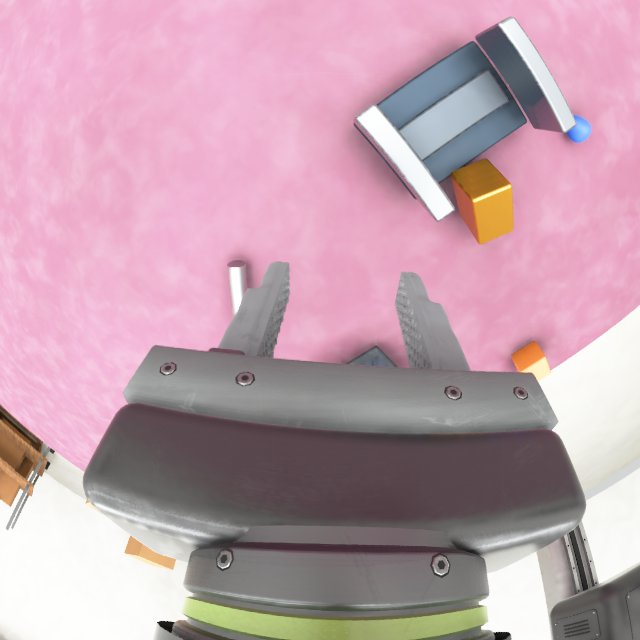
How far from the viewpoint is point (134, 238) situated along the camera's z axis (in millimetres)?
321

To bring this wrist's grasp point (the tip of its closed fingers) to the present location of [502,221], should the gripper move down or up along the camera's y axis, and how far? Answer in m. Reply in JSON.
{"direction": "up", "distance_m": 0.068}

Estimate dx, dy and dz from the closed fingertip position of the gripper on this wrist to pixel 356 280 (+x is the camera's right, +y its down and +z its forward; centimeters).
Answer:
(2.7, -2.4, 17.6)

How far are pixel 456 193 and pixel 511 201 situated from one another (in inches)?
2.08

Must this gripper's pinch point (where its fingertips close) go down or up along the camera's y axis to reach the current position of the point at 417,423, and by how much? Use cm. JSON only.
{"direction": "down", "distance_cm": 4.2}

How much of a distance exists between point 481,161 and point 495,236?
2.75 inches

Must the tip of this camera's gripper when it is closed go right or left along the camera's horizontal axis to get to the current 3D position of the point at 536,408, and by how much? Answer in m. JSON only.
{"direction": "right", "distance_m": 0.043}

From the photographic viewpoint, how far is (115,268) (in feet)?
1.134

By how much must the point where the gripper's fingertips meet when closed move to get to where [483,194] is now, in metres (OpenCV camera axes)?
(0.117, -0.080, 0.051)

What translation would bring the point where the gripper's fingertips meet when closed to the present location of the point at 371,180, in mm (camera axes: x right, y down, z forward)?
(36, -113, 113)

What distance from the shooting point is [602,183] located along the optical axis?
23.5cm

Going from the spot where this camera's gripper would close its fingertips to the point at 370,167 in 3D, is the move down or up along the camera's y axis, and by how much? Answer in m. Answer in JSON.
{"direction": "up", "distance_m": 0.123}

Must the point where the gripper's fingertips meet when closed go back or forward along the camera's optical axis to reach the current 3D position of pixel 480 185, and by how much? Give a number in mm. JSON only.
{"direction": "forward", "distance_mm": 55}

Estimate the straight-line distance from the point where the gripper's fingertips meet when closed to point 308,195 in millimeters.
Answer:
163

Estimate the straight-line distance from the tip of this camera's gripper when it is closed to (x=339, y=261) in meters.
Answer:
0.170

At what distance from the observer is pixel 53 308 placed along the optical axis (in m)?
0.393

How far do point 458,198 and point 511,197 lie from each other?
53 mm

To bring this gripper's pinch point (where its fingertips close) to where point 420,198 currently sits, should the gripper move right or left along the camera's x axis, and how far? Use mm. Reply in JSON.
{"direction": "right", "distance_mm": 58}

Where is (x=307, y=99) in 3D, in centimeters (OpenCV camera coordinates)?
(-1.1, -19.7, 23.4)

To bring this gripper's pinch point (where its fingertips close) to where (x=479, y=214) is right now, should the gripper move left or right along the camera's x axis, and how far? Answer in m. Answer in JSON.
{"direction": "right", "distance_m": 0.119}
